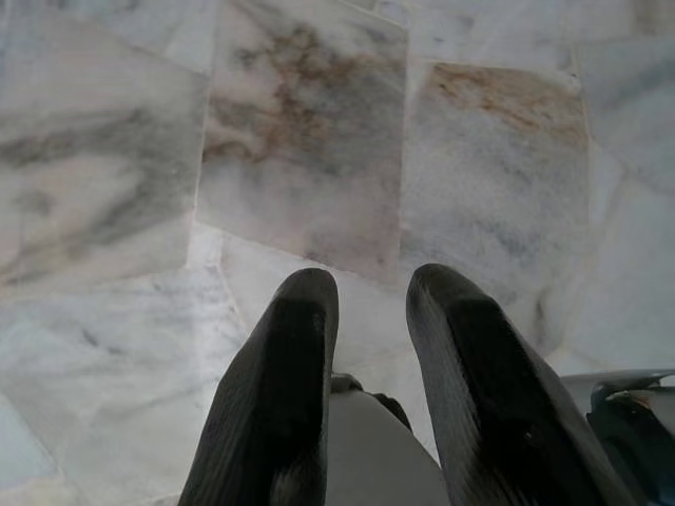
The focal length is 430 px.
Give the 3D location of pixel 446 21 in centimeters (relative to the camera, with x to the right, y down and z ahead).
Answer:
(18.6, -41.4, 75.1)

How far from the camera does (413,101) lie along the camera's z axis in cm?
71.8

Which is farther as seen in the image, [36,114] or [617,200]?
[617,200]

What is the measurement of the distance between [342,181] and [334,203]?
38mm

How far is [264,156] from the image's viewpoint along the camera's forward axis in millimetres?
681

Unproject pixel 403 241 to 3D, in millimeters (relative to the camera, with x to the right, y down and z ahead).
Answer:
(100, -22, 692)

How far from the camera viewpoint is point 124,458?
629 mm

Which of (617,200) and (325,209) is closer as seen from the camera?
(325,209)

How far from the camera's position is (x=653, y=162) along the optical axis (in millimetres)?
801

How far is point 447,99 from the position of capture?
0.727 m

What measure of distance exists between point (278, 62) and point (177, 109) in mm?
180

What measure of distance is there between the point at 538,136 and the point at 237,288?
0.576 m

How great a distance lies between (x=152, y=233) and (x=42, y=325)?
207 millimetres

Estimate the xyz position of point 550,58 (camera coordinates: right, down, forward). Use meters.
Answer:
(0.387, -0.366, 0.787)

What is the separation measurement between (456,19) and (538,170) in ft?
1.002

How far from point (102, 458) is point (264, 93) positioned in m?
0.607

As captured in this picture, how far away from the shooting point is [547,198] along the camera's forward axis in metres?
0.735

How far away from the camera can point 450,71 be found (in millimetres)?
737

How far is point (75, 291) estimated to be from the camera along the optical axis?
63.8cm

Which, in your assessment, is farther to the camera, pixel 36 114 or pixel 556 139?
pixel 556 139

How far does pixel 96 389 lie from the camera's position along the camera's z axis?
63.1cm
